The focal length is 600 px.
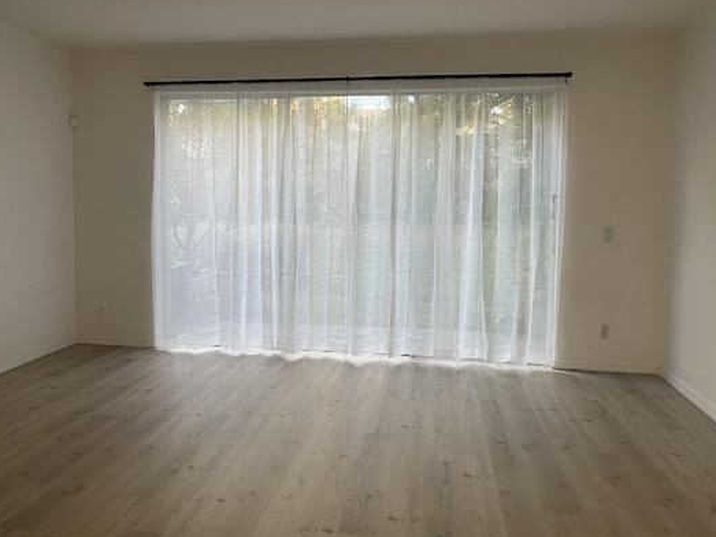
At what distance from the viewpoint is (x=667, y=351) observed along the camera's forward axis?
181 inches

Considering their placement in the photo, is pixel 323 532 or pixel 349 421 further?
pixel 349 421

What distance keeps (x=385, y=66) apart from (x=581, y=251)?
211 cm

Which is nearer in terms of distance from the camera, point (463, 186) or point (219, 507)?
point (219, 507)

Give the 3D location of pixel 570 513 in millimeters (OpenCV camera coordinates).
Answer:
(907, 1045, 2644)

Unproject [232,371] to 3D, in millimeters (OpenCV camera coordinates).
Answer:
(-965, 788, 4573)

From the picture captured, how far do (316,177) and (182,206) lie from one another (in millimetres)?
1181

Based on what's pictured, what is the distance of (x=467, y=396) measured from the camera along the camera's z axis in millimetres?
4149

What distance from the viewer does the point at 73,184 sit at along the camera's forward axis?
5.15 metres

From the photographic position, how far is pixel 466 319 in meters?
4.85

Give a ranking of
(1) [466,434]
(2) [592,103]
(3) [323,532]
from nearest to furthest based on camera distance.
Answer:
1. (3) [323,532]
2. (1) [466,434]
3. (2) [592,103]

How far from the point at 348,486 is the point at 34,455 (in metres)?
1.64

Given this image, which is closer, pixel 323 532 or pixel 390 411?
pixel 323 532

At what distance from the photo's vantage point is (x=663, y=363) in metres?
4.65

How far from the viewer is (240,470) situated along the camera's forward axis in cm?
297

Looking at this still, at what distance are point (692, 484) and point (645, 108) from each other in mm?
2792

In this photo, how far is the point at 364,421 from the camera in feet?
12.1

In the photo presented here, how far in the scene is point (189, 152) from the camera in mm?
4971

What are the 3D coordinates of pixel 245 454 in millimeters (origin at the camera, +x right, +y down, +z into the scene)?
(-592, 973, 3162)

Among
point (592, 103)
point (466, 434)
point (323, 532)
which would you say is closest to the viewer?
point (323, 532)

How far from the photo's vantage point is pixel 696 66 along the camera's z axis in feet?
13.5

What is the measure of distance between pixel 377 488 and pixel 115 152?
3.74m

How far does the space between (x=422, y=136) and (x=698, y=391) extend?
2.62 metres
